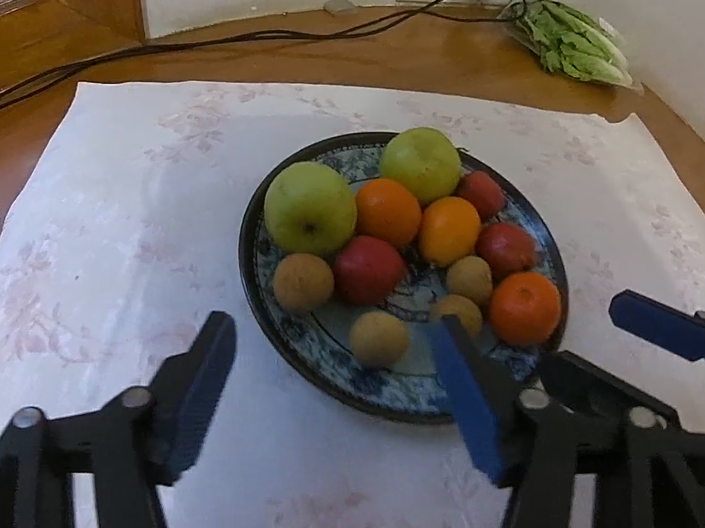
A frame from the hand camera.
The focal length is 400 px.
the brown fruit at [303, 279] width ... 2.5 cm.
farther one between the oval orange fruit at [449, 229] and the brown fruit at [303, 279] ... The oval orange fruit.
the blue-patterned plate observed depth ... 15.4 cm.
